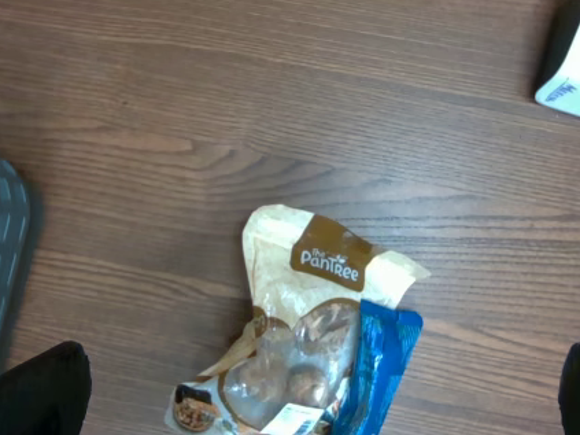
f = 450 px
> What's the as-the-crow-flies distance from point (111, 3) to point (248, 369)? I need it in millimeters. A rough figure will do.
357
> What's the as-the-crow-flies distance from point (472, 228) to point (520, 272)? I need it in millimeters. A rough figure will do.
60
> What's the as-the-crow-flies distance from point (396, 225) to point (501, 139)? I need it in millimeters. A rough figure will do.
129
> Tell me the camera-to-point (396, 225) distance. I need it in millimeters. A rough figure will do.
406
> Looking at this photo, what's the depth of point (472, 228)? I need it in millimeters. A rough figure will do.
403
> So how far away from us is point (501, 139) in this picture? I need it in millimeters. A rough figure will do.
406
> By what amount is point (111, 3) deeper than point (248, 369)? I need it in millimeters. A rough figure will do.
83
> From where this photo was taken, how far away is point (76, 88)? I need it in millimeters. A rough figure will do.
425
